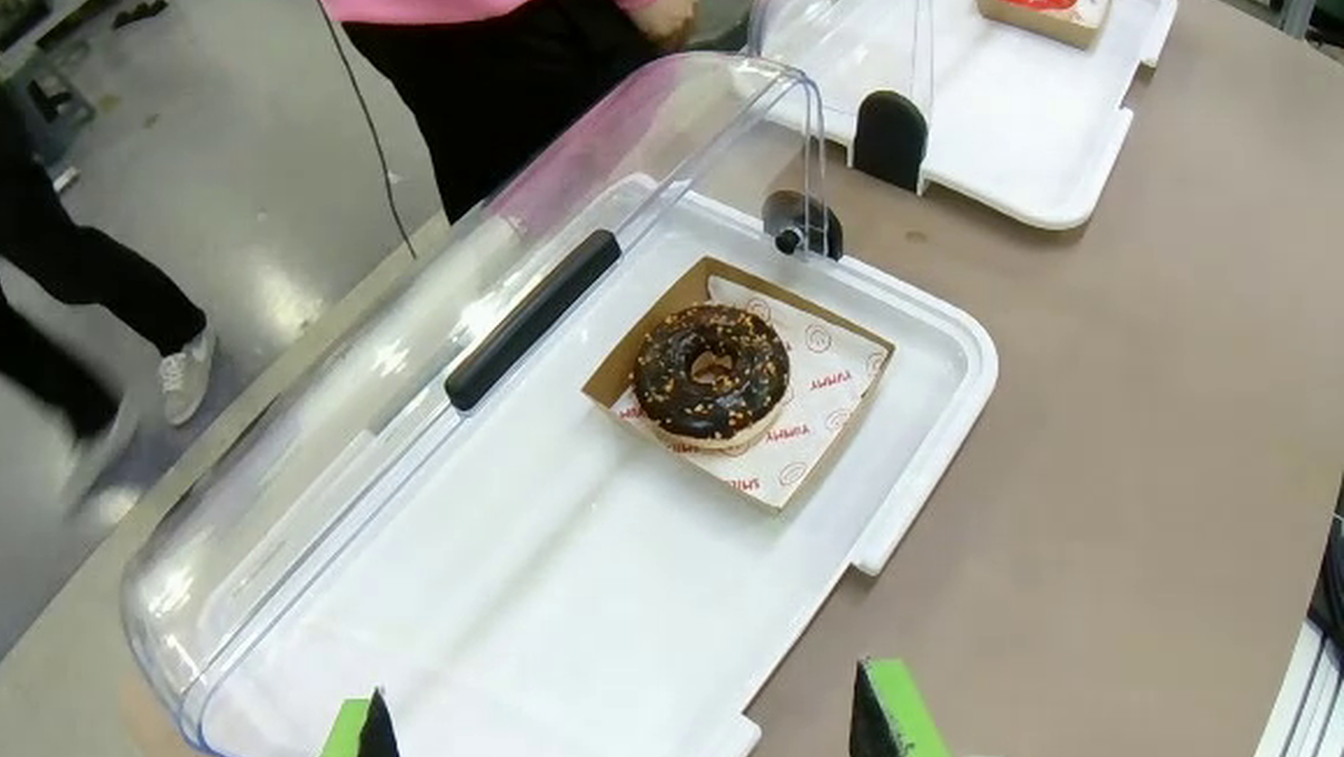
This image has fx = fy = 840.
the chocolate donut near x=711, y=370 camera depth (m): 0.495
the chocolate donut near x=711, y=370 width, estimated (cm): 8.9
